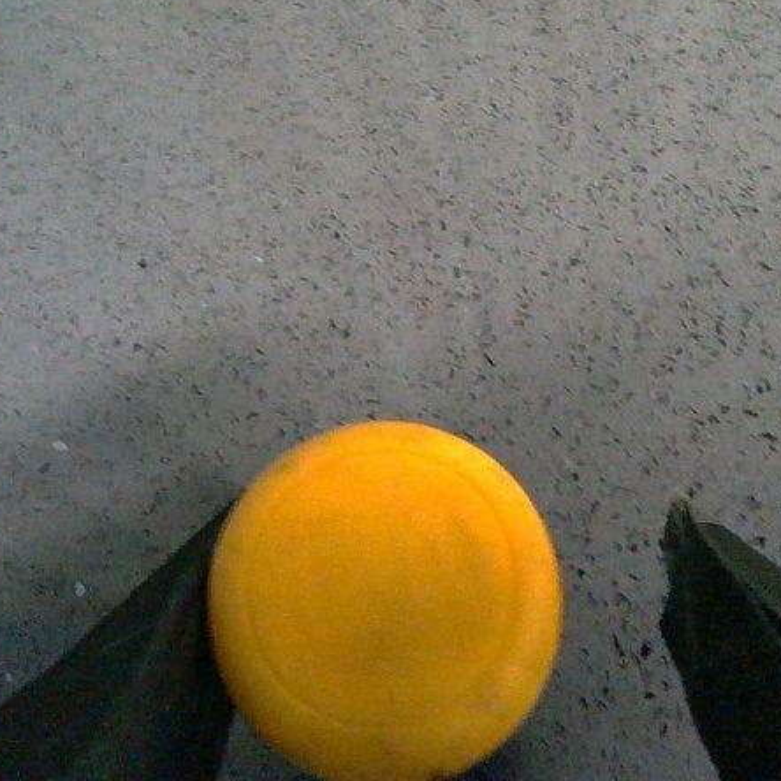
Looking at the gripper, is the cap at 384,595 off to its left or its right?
left
